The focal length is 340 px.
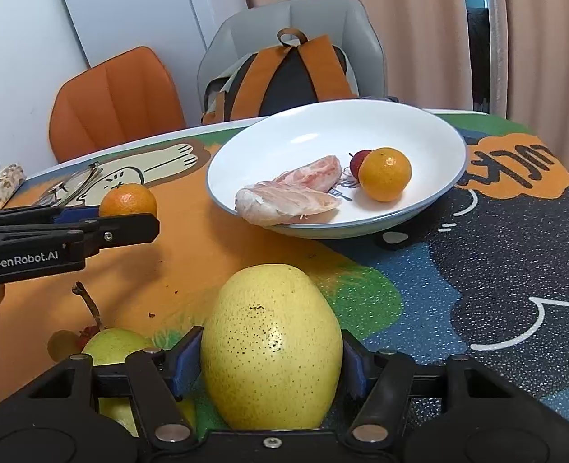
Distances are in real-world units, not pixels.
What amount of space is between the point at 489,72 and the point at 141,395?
169.9 cm

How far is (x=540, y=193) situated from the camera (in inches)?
8.74

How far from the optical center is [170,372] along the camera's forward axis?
0.091 m

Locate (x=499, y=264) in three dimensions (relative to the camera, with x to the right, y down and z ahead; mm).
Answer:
(137, 19, 181)

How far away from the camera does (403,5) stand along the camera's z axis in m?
1.077

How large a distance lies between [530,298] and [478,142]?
0.652 ft

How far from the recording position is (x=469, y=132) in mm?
317

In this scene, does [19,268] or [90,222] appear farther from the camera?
[90,222]

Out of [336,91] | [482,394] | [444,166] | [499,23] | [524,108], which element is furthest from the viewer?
[524,108]

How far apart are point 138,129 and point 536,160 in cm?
108.4

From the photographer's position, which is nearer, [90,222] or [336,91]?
[90,222]

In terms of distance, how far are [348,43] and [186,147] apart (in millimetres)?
453

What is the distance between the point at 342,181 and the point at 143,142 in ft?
1.241

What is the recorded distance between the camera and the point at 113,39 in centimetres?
93.6

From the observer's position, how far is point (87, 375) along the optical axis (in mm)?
70

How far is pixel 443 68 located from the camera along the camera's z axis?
121.0 cm

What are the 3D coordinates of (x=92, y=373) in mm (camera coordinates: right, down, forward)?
(-50, 37, 72)

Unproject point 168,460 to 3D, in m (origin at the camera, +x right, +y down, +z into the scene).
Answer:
(-0.020, 0.039, 0.046)

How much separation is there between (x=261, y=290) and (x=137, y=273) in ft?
0.561

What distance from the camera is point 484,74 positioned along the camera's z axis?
1.226 m

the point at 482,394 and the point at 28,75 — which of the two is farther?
the point at 28,75

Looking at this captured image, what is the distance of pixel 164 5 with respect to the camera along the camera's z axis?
0.853 m

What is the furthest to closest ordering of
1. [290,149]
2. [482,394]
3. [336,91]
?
[336,91] > [290,149] > [482,394]
